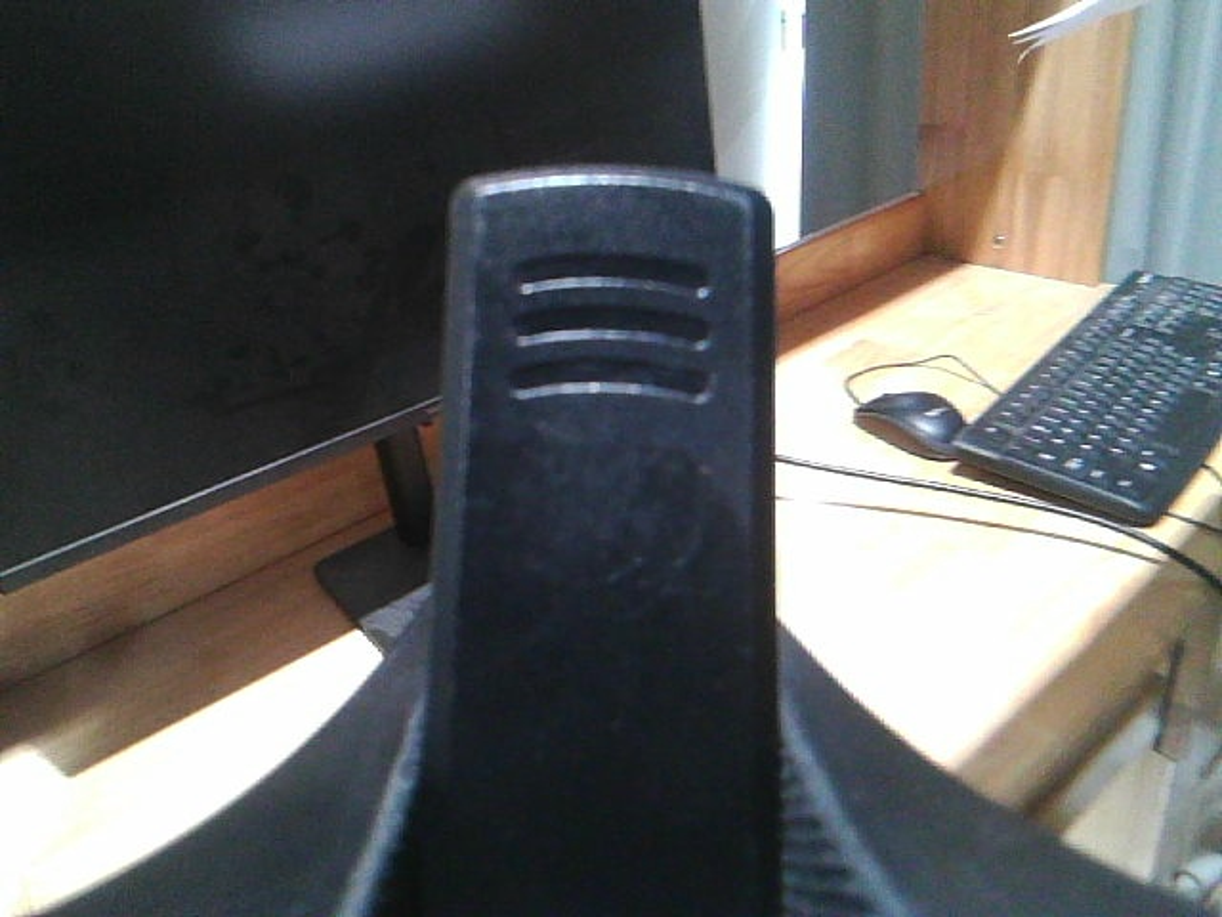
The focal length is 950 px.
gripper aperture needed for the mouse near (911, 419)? 5.2 cm
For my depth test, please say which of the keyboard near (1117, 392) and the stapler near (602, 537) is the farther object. The keyboard
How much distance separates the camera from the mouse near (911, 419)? 79.9 cm
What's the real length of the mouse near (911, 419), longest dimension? 8.4 cm
